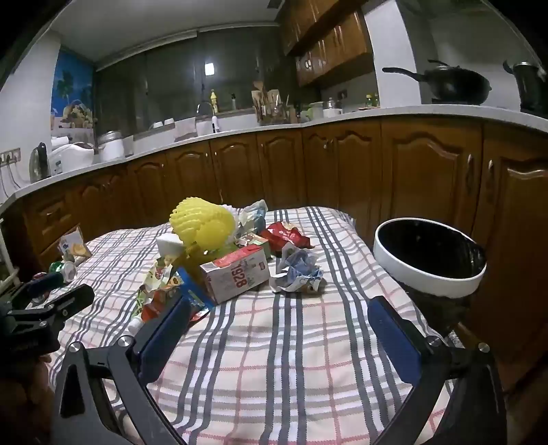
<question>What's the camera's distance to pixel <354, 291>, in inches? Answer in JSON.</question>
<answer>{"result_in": 9.6}</answer>
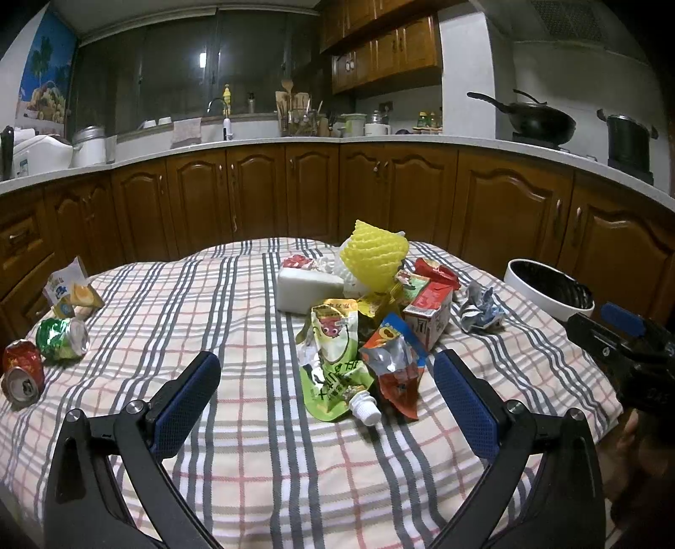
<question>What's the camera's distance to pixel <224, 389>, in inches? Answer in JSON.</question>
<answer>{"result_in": 8.3}</answer>
